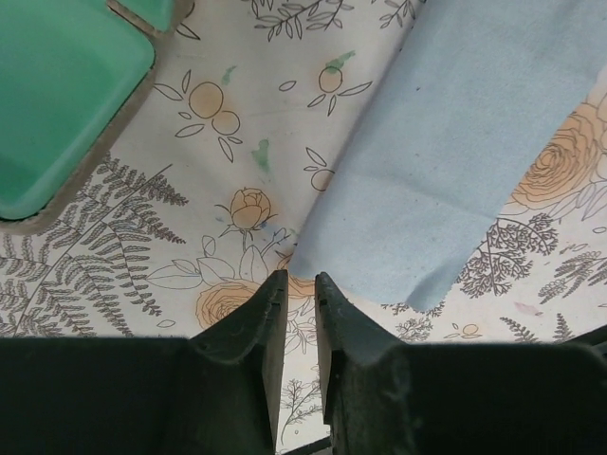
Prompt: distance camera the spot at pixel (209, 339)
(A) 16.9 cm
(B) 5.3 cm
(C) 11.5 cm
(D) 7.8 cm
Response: D

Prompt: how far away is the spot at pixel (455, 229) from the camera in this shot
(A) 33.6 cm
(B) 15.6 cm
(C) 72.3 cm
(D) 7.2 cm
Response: B

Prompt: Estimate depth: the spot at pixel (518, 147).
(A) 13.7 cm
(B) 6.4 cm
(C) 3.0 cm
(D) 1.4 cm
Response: A

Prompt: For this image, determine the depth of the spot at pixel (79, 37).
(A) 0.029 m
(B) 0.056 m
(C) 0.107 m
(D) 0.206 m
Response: C

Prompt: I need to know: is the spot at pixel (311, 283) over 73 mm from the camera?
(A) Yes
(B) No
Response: A

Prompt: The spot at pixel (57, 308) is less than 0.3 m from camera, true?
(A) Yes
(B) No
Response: A

